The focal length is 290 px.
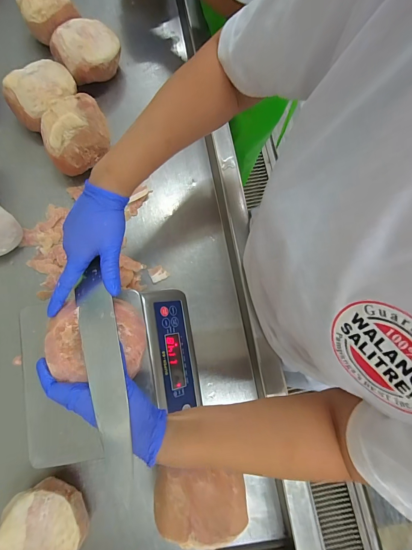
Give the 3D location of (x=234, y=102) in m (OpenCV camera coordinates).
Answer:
(0.028, -0.213, 0.366)

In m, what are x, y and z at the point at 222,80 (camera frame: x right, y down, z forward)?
(0.013, -0.221, 0.334)

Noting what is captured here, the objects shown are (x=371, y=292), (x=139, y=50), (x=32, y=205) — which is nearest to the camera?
(x=371, y=292)

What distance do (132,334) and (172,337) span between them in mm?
152

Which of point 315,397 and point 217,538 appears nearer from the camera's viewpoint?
point 315,397

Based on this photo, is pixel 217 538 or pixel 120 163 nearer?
pixel 120 163

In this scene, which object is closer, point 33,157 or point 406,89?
point 406,89

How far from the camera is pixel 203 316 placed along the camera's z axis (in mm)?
541

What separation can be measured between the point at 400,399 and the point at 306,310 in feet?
0.313

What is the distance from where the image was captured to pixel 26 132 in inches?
22.43

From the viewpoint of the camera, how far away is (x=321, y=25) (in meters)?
0.244

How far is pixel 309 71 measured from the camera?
0.916ft

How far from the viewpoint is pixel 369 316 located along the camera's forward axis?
0.797ft

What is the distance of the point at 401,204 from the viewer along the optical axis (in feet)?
0.681

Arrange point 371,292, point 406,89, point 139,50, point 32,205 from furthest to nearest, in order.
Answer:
point 139,50 > point 32,205 > point 371,292 > point 406,89

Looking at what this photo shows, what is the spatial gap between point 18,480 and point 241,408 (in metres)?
0.421

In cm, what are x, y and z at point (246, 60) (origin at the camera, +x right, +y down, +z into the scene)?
(3.6, -22.1, 30.6)

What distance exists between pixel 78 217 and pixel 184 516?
41.6 cm

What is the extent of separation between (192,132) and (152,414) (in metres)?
0.328

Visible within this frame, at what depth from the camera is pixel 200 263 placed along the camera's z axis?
21.86 inches

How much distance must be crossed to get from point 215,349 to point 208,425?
0.405m

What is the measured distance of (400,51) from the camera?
20.0 centimetres

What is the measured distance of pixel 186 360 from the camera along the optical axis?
0.488 meters
